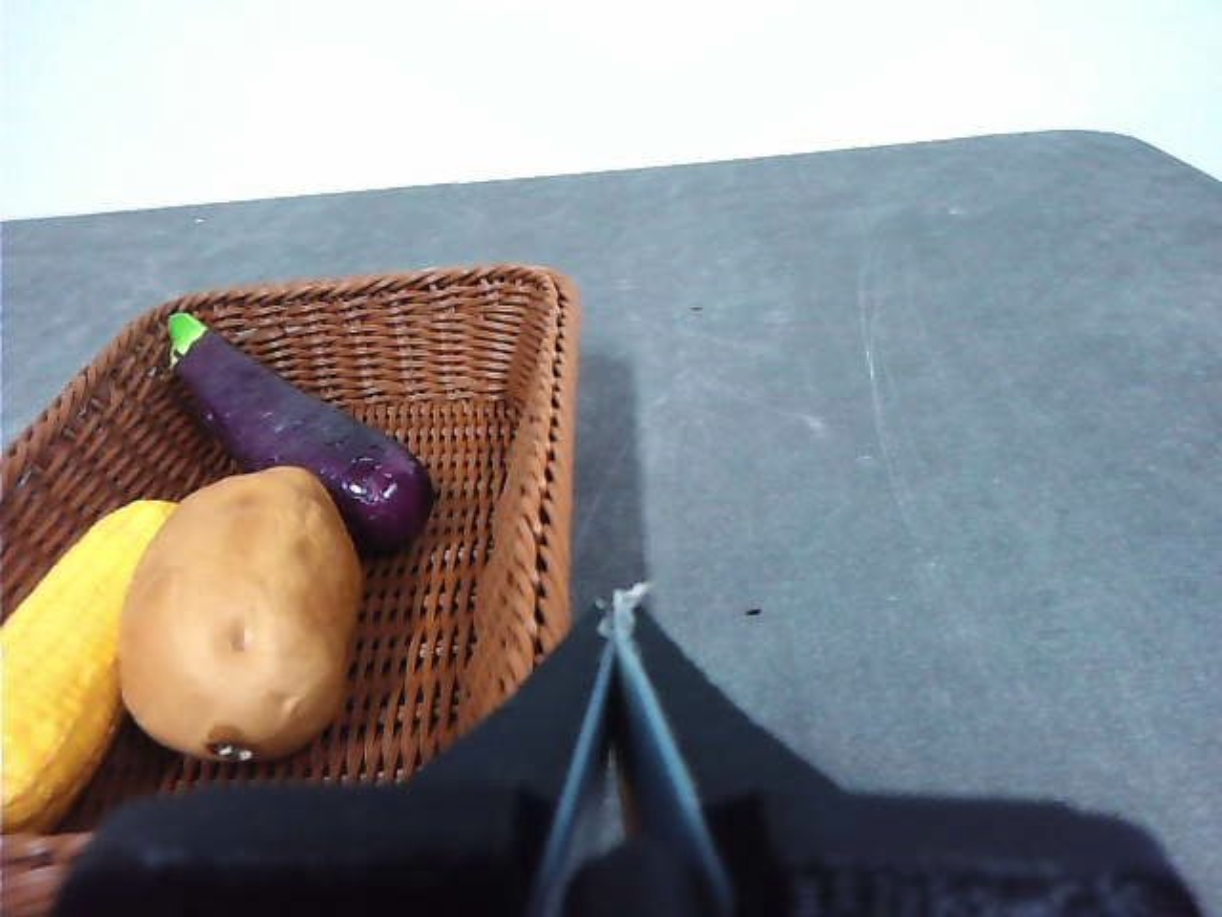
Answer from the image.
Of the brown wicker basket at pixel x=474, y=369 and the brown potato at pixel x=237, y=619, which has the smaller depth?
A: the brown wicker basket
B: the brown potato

B

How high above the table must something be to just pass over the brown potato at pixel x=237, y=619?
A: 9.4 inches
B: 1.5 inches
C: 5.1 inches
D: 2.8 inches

D

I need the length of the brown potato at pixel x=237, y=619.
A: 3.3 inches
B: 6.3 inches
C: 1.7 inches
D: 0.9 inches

A

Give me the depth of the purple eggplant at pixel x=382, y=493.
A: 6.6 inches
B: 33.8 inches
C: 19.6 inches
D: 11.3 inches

D

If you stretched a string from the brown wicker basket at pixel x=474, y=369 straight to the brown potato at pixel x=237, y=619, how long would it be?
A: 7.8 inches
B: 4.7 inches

A

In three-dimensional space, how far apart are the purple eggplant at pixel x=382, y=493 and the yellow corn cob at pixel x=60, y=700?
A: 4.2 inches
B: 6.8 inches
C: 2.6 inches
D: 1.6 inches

A

